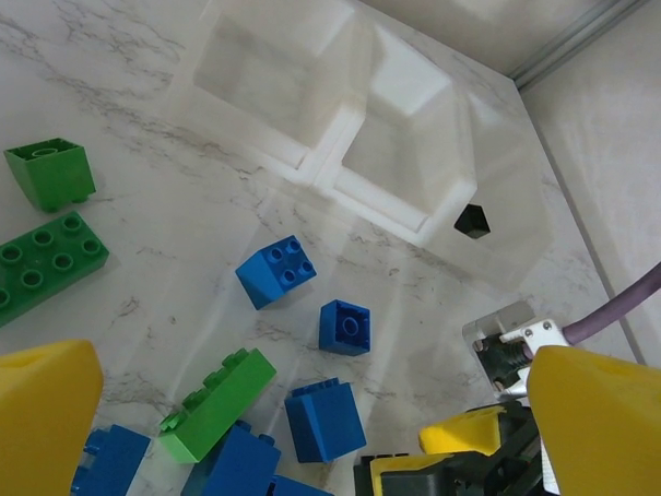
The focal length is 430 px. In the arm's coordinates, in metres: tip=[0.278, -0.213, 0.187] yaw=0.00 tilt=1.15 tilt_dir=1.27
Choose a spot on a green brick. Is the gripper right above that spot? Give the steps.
Green brick: at (191, 430)
Going straight down, the gripper lands at: (128, 432)
Gap right in the picture: about 0.023 m
Gap up in the picture: about 0.000 m
Picture right, in the arm's axes = (cos(yaw), sin(yaw)) = (cos(0.00), sin(0.00)) = (1.000, 0.000)
Picture up, in the arm's axes = (-sin(yaw), cos(yaw)) = (0.000, 1.000)
Move = gap right * picture right + gap up * picture up = 0.023 * (1.000, 0.000) + 0.000 * (0.000, 1.000) = (0.023, 0.000) m
New position = tip + move = (0.278, -0.213) + (0.023, 0.000) = (0.301, -0.213) m
Distance to move = sqrt(0.023^2 + 0.000^2) = 0.023 m
Lined up (within 0.02 m)? 0.023 >= 0.02, so no
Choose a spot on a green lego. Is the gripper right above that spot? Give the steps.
Green lego: at (11, 278)
Going straight down, the gripper lands at: (128, 432)
Gap right in the picture: about -0.073 m
Gap up in the picture: about 0.061 m
Picture right, in the arm's axes = (cos(yaw), sin(yaw)) = (cos(0.00), sin(0.00)) = (1.000, 0.000)
Picture up, in the arm's axes = (-sin(yaw), cos(yaw)) = (0.000, 1.000)
Move = gap right * picture right + gap up * picture up = -0.073 * (1.000, 0.000) + 0.061 * (0.000, 1.000) = (-0.073, 0.061) m
New position = tip + move = (0.278, -0.213) + (-0.073, 0.061) = (0.205, -0.152) m
Distance to move = sqrt((-0.073)^2 + 0.061^2) = 0.095 m
Lined up (within 0.02 m)? 0.095 >= 0.02, so no
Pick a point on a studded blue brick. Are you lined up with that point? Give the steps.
Studded blue brick: at (281, 266)
Going straight down, the gripper lands at: (128, 432)
Gap right in the picture: about 0.064 m
Gap up in the picture: about 0.099 m
Picture right, in the arm's axes = (cos(yaw), sin(yaw)) = (cos(0.00), sin(0.00)) = (1.000, 0.000)
Picture up, in the arm's axes = (-sin(yaw), cos(yaw)) = (0.000, 1.000)
Move = gap right * picture right + gap up * picture up = 0.064 * (1.000, 0.000) + 0.099 * (0.000, 1.000) = (0.064, 0.099) m
New position = tip + move = (0.278, -0.213) + (0.064, 0.099) = (0.342, -0.114) m
Distance to move = sqrt(0.064^2 + 0.099^2) = 0.118 m
Lined up (within 0.02 m)? 0.118 >= 0.02, so no
